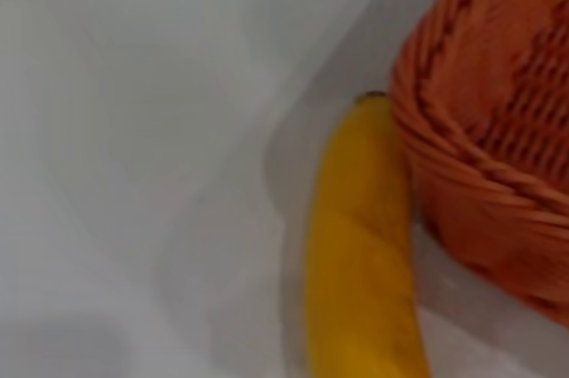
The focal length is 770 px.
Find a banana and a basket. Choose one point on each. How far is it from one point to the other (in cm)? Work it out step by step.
Banana: pixel (362, 266), depth: about 27.0 cm
Basket: pixel (507, 129), depth: about 32.5 cm
Gap across the image: about 8.7 cm
Depth gap = 32.5 - 27.0 = 5.5 cm
Total distance = sqrt(gap across the image^2 + depth gap^2) = sqrt(8.7^2 + 5.5^2) = 10.3 cm
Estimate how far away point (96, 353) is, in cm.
28.7
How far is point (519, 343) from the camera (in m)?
0.290
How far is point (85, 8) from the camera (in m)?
0.372
